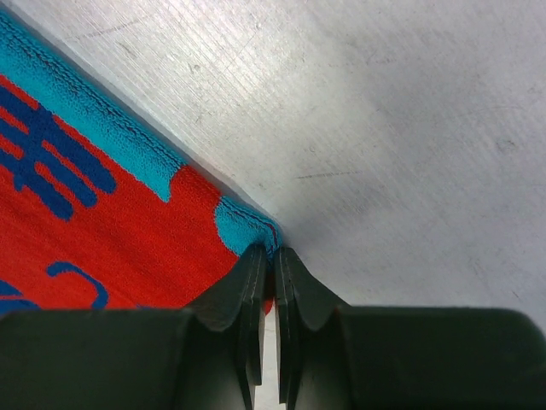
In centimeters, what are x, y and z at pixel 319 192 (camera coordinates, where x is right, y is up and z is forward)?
(1.8, 0.4, 12.8)

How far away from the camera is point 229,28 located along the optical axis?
0.103m

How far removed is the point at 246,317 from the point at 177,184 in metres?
0.082

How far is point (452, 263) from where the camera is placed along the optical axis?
0.133m

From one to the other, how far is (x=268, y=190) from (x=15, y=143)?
0.361 feet

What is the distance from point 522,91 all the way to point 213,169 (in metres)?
0.104

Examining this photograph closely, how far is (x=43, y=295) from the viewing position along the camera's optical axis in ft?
0.665

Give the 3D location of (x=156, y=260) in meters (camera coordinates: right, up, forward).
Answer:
(-0.056, -0.027, 0.162)

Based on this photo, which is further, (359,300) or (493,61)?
(359,300)

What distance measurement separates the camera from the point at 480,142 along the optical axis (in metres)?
0.105

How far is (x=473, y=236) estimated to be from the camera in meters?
0.124

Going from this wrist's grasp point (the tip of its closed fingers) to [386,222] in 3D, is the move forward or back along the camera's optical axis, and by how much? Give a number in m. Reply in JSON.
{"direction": "back", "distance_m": 0.020}

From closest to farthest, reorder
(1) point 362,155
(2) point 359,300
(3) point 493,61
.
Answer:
(3) point 493,61
(1) point 362,155
(2) point 359,300

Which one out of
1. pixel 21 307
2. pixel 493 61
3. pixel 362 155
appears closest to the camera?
pixel 493 61

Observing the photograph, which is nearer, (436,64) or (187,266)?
(436,64)

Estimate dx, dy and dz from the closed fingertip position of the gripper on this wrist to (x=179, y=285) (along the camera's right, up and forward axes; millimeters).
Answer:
(-43, -23, 20)

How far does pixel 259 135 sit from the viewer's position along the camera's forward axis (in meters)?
0.121

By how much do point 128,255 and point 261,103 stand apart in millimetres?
103

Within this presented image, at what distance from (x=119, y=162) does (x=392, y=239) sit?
0.114 meters

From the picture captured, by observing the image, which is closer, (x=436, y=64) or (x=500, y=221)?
(x=436, y=64)

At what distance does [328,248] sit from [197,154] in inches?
2.59

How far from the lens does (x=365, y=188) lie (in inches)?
4.84

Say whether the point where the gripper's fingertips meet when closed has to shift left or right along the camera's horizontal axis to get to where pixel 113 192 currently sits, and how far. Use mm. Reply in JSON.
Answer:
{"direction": "left", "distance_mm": 65}

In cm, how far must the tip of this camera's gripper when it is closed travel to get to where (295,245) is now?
1.4

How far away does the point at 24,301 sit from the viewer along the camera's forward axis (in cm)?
21.1

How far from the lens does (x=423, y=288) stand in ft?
0.468

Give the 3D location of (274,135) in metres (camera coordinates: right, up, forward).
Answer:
(0.001, 0.024, 0.120)
